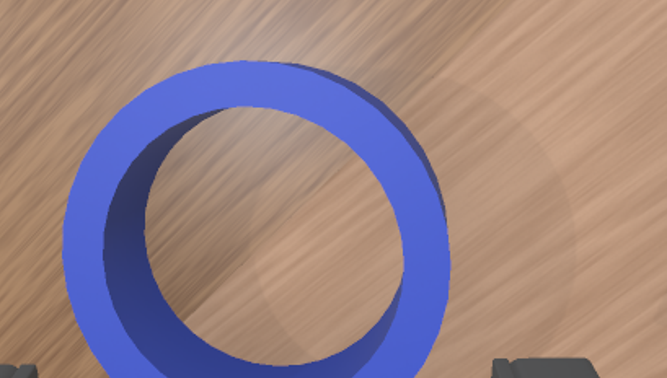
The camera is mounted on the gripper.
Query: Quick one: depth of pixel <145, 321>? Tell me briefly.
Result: The depth of pixel <145, 321> is 18.0 centimeters.
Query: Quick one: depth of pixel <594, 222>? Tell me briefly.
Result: The depth of pixel <594, 222> is 17.2 centimeters.
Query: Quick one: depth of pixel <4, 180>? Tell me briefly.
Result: The depth of pixel <4, 180> is 19.5 centimeters.
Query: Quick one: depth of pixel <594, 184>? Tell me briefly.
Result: The depth of pixel <594, 184> is 17.0 centimeters.
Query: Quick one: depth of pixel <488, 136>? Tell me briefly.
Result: The depth of pixel <488, 136> is 17.2 centimeters.
